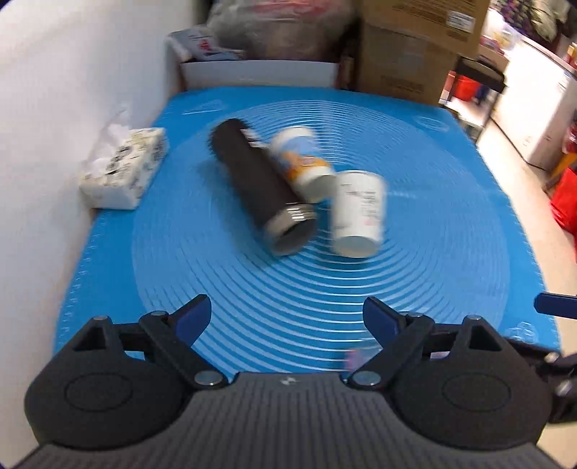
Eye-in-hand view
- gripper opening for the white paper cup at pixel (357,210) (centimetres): 5.7
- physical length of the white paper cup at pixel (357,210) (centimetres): 9.6
